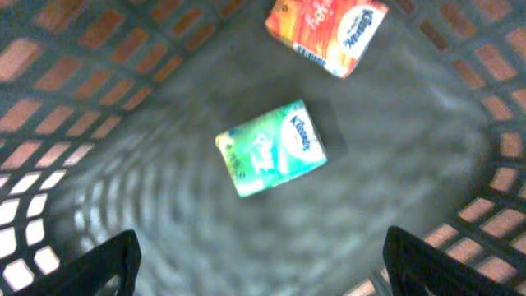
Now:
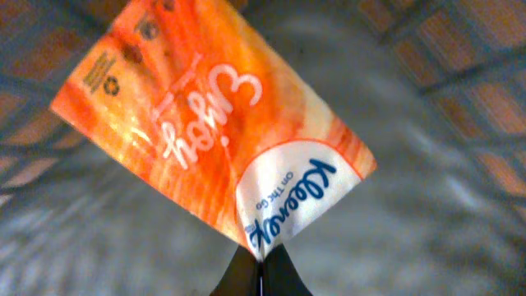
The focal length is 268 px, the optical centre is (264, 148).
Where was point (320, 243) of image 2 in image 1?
[339, 143]
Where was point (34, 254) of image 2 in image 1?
[132, 166]
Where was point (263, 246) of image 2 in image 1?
moved
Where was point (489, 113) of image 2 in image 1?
[450, 25]
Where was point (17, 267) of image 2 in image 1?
[122, 176]
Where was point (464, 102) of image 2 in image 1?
[435, 21]
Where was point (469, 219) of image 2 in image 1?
[449, 117]
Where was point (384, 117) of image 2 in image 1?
[382, 45]
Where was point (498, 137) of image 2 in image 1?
[458, 43]
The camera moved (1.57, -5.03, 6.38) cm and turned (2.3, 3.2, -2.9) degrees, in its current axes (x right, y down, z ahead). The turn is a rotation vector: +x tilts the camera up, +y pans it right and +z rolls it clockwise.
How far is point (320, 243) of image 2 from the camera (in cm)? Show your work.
In image 1: (339, 143)
Lens distortion: small
With the camera's turn undone = (339, 143) rotated by (-2.3, -3.2, 2.9) degrees = (323, 157)
Shift in y = 157 - 243 = -86 px
Pixels from centre = 157 - 148 = 9 px
Depth = (focal length * move down - pixels from centre * move ahead) / shift = (268 * (-5.03) - 9 * 6.38) / (-86) = (-1348.04 - 57.42) / (-86) = -1405.46 / (-86) = 16.3 cm
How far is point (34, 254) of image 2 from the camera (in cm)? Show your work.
In image 1: (132, 166)
Lens distortion: small
With the camera's turn undone = (132, 166) rotated by (-2.3, -3.2, 2.9) degrees = (111, 170)
Shift in y = 170 - 254 = -84 px
Pixels from centre = 170 - 148 = 22 px
Depth = (focal length * move down - pixels from centre * move ahead) / shift = (268 * (-5.03) - 22 * 6.38) / (-84) = (-1348.04 - 140.36) / (-84) = -1488.4 / (-84) = 17.7 cm
